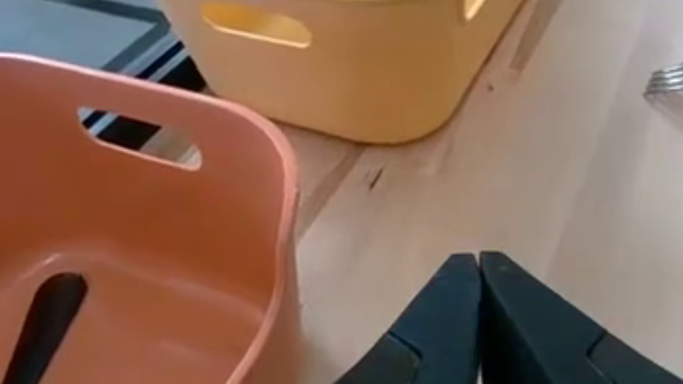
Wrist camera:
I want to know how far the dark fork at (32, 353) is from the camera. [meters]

0.22 meters

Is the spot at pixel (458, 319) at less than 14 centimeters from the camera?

yes

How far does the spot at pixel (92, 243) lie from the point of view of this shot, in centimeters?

24 centimeters

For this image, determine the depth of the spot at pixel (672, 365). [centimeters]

18 centimeters

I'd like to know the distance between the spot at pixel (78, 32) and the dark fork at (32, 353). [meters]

2.18 meters

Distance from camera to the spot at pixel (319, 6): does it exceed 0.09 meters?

yes

